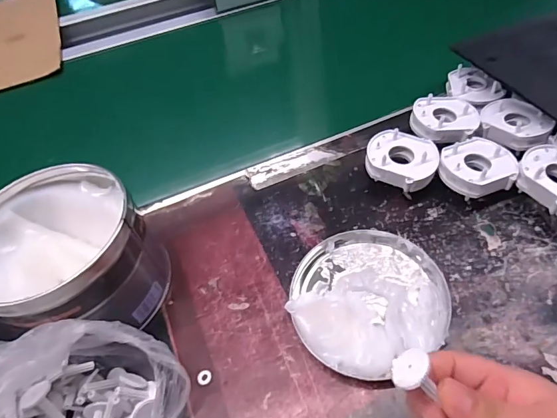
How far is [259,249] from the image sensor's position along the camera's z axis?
39.4 centimetres

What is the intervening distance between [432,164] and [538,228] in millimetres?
112

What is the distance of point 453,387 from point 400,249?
18.3 centimetres

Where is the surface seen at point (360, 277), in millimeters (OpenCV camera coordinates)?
(73, 61, 359)

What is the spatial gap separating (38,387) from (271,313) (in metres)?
0.172

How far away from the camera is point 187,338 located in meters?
0.348

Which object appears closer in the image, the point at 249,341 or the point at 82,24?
the point at 249,341

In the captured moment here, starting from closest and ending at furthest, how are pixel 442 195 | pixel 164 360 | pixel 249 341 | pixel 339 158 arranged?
pixel 164 360 < pixel 249 341 < pixel 442 195 < pixel 339 158

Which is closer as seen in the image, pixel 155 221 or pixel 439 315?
pixel 439 315

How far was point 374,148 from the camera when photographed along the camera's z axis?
40.7 centimetres

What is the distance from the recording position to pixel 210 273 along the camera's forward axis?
1.262 feet

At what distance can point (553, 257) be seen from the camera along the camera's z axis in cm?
34.5

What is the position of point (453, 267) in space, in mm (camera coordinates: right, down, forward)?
(156, 52, 355)

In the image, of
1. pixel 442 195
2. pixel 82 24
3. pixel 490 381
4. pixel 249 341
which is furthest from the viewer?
pixel 82 24

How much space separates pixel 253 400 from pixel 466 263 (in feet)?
0.699

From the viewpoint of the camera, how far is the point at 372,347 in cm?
31.0

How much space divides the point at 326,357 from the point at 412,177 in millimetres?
184

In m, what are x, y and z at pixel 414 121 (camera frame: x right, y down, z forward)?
(0.150, -0.097, 0.434)

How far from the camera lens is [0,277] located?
0.321 meters

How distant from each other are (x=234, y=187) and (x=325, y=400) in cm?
23.5

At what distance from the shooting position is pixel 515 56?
440mm

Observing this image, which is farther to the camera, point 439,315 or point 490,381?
point 439,315

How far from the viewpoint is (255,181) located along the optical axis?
17.72 inches
